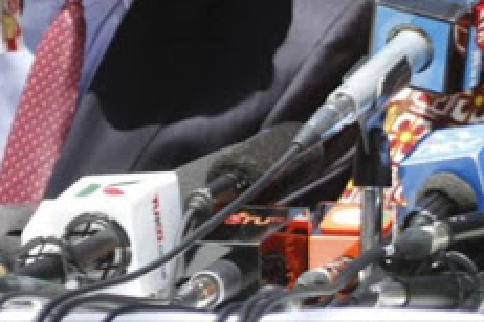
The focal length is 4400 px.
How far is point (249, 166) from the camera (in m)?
6.09
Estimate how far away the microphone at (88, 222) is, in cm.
563.7
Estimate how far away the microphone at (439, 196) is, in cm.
553.5
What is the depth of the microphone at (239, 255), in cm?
603.1
